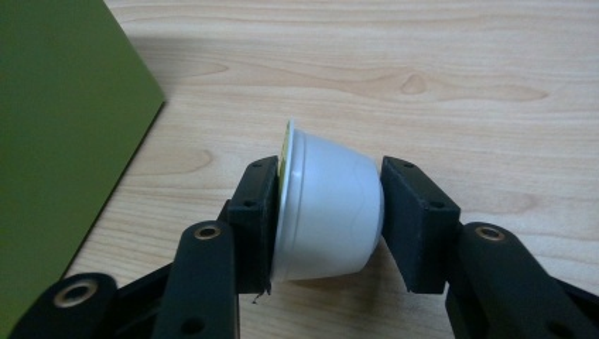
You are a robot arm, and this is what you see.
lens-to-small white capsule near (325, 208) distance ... 0.080 meters
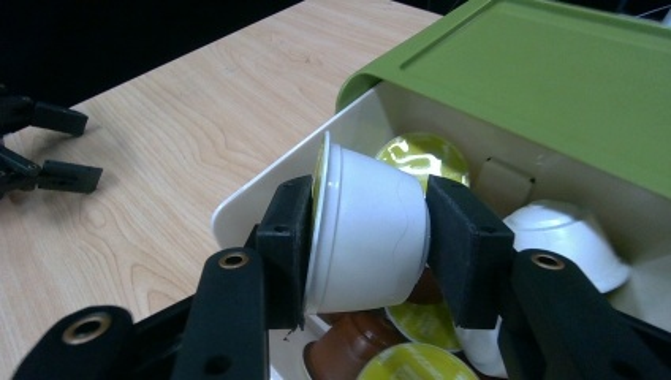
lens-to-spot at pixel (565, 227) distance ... 0.147 meters
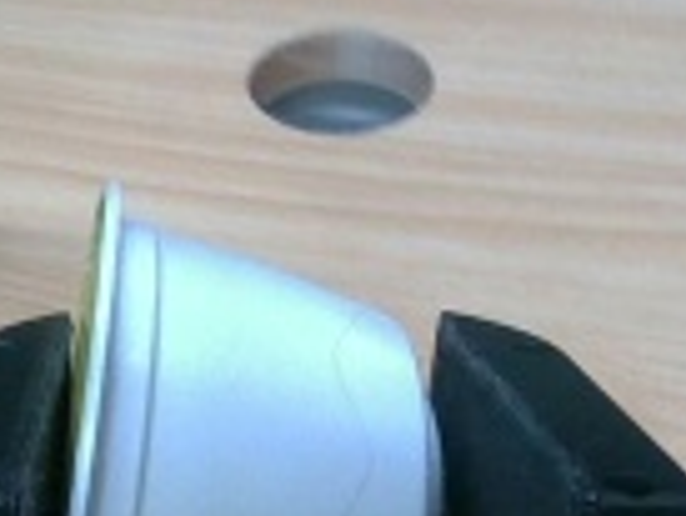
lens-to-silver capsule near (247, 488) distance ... 0.084 meters
